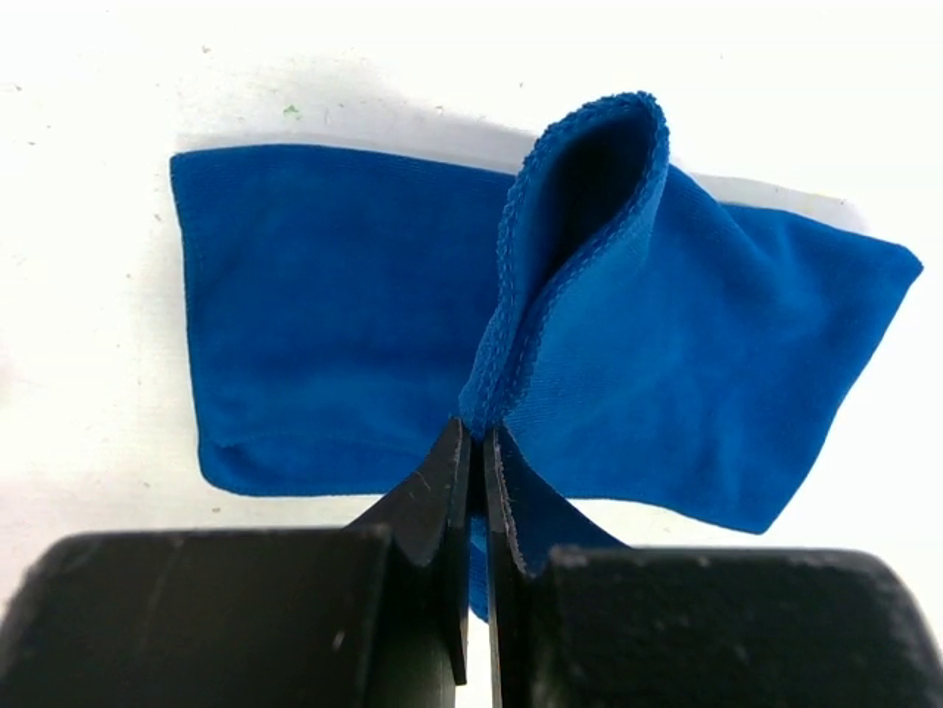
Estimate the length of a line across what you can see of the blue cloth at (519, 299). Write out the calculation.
Actual size ≈ 31.7 cm
Opposite edges: (186, 275), (886, 327)
Size in the image = sqrt((886 - 186)^2 + (327 - 275)^2) = 702 px
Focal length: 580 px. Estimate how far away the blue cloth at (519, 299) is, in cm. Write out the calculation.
Distance from the camera = focal length * actual size / size in the image = 580 * 31.7 / 702 = 26.2 cm
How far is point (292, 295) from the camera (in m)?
0.238
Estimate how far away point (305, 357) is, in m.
0.251
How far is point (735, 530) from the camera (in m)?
0.328
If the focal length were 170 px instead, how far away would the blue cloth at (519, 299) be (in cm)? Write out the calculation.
Distance from the camera = focal length * actual size / size in the image = 170 * 31.7 / 702 = 7.7 cm
